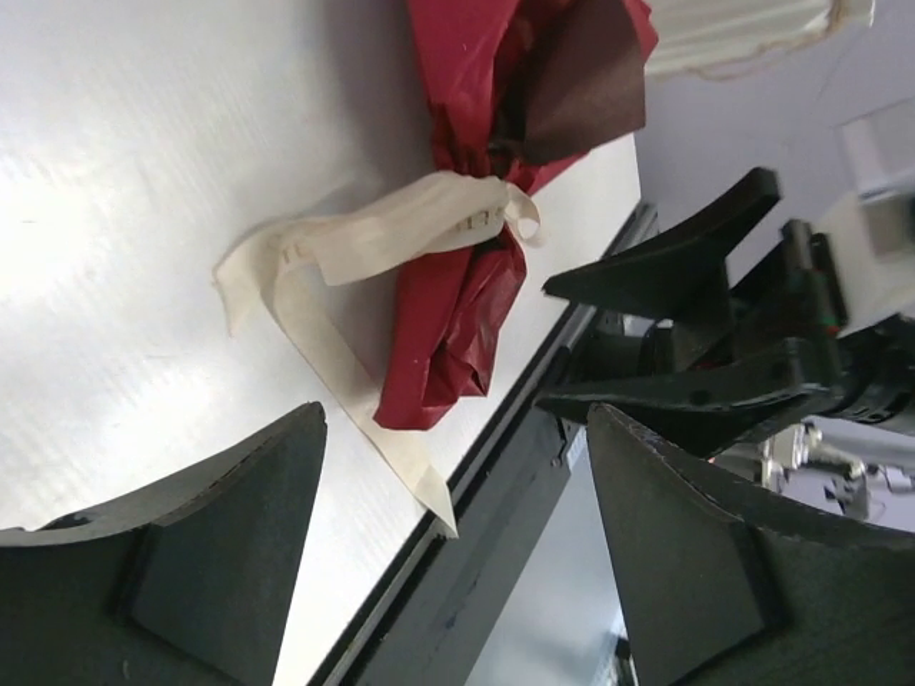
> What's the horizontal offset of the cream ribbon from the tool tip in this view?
7 mm left
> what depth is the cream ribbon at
282 mm
